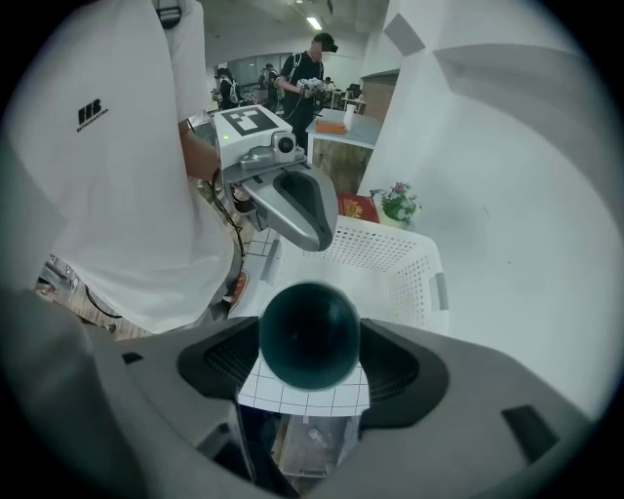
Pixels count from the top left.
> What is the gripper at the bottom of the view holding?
A dark, round, cup-like object
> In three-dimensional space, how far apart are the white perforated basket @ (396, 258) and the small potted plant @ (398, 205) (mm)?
207 mm.
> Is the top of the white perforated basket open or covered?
Open
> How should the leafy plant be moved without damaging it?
It should be lifted by its base so that the leaves and flowers are not crushed.
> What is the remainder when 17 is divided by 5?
The remainder is 2.
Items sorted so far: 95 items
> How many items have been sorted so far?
95 items
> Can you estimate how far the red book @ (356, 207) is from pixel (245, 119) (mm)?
461 mm.
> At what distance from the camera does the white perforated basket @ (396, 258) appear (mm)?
389 mm.
